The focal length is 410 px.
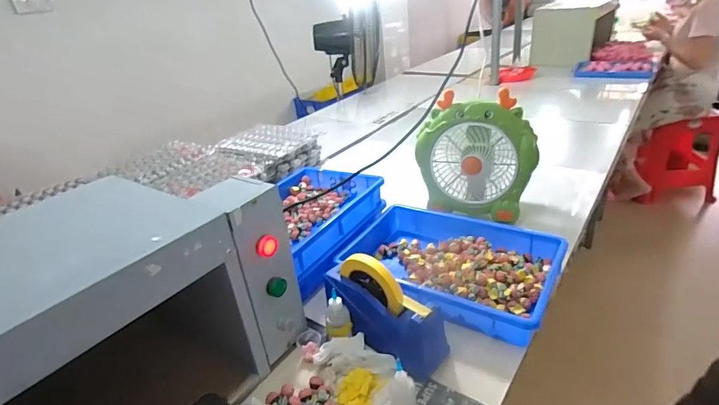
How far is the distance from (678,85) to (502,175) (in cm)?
190.1

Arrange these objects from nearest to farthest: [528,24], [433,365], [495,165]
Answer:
[433,365] < [495,165] < [528,24]

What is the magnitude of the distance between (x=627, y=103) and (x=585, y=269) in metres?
0.964

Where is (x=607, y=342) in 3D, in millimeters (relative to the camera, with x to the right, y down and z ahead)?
(1134, 638, 1876)

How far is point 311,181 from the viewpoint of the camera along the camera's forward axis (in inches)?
40.83

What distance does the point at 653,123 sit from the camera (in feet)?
7.720

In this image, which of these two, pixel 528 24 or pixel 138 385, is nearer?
pixel 138 385

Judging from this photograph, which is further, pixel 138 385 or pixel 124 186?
pixel 138 385

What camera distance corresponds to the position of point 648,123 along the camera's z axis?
2.366 metres

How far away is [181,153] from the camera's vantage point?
1.093 metres

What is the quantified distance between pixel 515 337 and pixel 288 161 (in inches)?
26.90

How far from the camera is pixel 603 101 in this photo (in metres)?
2.297

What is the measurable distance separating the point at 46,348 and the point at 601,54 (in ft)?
8.337

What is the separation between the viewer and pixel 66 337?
0.389 meters

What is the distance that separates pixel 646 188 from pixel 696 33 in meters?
0.833

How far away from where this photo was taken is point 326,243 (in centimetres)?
78.6

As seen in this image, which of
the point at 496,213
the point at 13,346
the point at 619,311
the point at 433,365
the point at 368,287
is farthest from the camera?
the point at 619,311

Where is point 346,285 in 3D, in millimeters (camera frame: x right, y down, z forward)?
(-20, 130, 647)

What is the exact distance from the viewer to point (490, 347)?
24.89 inches

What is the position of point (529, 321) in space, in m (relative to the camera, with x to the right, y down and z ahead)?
(0.241, 0.168, 0.584)

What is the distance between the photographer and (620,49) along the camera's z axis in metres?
2.148

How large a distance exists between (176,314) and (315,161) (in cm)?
53.4
